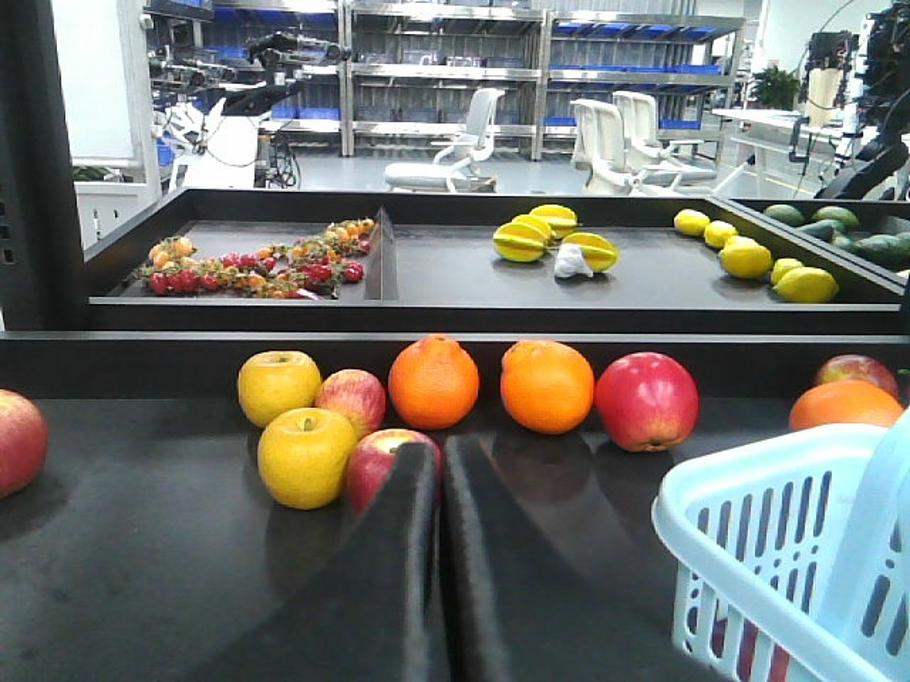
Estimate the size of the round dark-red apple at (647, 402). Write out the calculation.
True size ≈ 9.3 cm
Endpoints: (595, 402), (698, 402)
Size in pixels = 698 − 595 = 103 px
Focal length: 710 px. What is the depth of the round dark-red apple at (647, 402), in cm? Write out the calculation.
Distance = focal length × true size / size in pixels = 710 × 9.3 / 103 = 64.1 cm
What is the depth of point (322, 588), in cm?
7.6
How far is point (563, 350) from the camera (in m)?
0.698
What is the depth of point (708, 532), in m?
0.383
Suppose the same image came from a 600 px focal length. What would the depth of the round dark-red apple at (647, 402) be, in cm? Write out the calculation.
Distance = focal length × true size / size in pixels = 600 × 9.3 / 103 = 54.2 cm
